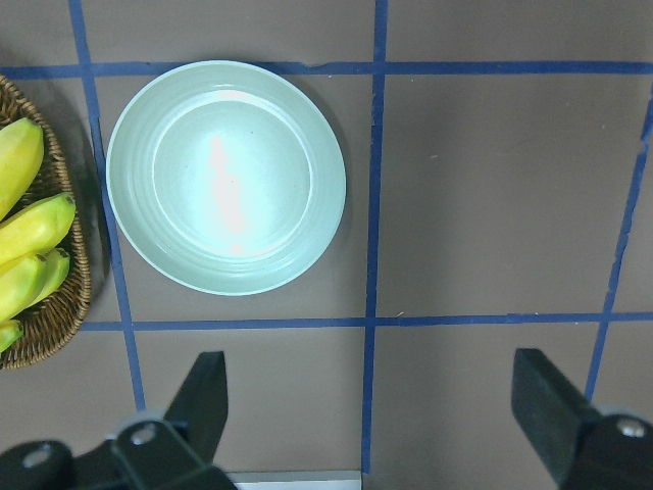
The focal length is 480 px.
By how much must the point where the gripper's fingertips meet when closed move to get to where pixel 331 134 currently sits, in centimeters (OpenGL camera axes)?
(-1.4, 12.8, -23.2)

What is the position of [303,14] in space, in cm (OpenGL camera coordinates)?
(-2.5, 18.1, -37.7)

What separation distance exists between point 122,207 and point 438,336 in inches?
12.60

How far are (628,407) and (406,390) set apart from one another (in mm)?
249

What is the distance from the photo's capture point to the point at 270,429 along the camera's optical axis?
51.7 centimetres

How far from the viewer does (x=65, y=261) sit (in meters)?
0.396

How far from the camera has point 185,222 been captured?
42.4cm

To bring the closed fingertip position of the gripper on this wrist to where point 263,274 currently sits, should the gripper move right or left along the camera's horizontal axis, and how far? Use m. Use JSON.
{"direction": "left", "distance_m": 0.076}

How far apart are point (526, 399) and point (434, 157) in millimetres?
312

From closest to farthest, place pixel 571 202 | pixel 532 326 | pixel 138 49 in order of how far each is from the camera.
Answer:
pixel 138 49 < pixel 571 202 < pixel 532 326

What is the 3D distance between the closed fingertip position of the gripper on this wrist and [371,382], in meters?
0.359

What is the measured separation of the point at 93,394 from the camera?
0.495m

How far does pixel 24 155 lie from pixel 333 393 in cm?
35.2

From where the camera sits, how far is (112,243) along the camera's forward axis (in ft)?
1.436

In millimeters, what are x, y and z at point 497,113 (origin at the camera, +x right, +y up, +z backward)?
(139, 111, -408)

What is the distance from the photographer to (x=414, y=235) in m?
0.445

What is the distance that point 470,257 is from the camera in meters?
0.455

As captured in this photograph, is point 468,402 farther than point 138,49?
Yes

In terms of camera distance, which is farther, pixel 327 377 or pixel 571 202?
pixel 327 377

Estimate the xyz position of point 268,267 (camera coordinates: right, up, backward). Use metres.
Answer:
(-0.060, -0.022, -0.434)

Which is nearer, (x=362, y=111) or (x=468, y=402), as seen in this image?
(x=362, y=111)

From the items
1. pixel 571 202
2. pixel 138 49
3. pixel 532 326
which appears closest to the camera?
pixel 138 49

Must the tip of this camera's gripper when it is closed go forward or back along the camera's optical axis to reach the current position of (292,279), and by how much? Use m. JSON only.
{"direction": "forward", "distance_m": 0.268}

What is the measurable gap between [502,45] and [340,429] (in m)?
0.409

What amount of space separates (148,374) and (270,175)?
0.247m

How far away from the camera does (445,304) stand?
471mm

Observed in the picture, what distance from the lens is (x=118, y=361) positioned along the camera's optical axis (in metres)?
0.482
